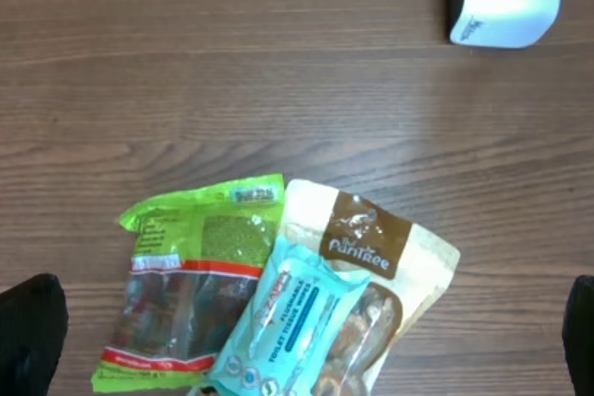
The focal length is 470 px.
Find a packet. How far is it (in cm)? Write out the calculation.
Position in the image: (307, 294)
Edge pixels: (246, 308), (328, 350)
Size in the image = sqrt((328 - 246)^2 + (350 - 308)^2) = 92 px
True size: about 6.8 cm
Depth = focal length * true size / size in the image = 470 * 6.8 / 92 = 34.7 cm
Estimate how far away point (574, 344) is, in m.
0.084
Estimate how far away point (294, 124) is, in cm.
45.1
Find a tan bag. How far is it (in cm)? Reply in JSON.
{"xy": [361, 238], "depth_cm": 40.9}
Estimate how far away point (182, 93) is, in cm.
45.2
